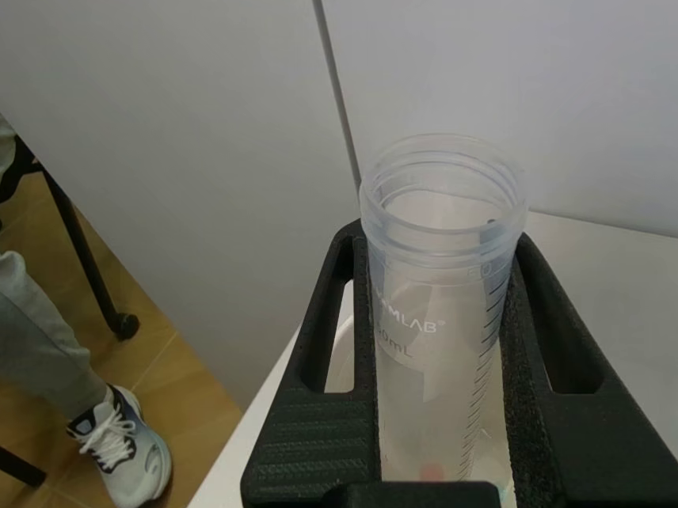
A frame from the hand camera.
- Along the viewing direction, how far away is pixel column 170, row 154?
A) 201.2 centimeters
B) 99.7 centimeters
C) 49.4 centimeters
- C)
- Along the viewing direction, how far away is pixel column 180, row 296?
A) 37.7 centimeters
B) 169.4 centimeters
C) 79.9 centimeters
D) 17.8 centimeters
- C)
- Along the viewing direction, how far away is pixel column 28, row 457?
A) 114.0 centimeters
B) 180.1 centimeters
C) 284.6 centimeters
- A)
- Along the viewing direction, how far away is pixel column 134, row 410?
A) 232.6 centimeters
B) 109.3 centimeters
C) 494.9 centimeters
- B)
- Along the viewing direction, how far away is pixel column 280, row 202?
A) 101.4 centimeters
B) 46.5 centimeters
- B)
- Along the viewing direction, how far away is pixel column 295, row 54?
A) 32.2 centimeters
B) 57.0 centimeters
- A)
